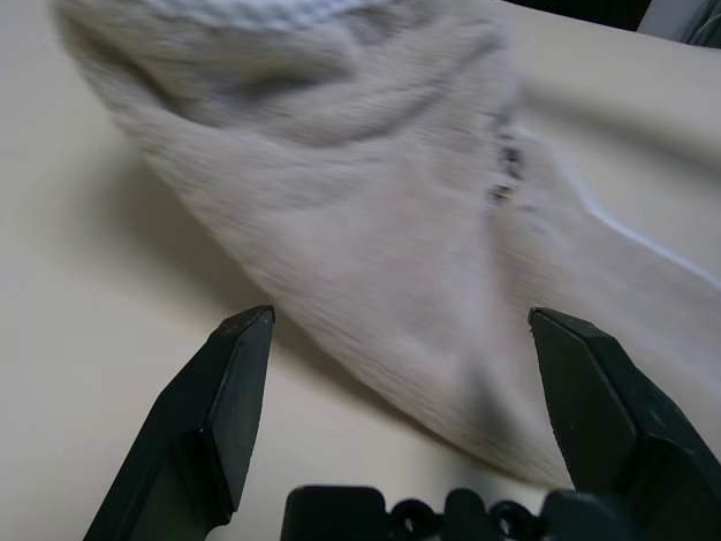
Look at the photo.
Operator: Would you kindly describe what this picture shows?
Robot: A rumpled beige cloth lies on a pale, cream-coloured surface, with the two dark jaws of a gripper in the foreground.
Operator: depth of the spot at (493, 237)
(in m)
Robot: The depth at the spot at (493, 237) is 0.207 metres.
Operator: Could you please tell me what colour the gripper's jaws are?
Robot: Black
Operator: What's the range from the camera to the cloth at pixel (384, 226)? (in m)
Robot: In camera coordinates, the cloth at pixel (384, 226) has a depth of 0.191 metres.
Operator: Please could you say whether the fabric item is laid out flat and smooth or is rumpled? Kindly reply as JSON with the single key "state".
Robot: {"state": "rumpled"}
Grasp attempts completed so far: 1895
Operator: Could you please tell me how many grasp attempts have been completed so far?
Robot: 1895 grasp attempts
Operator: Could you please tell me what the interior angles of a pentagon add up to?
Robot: The interior angles of a pentagon add up to 540 degrees.
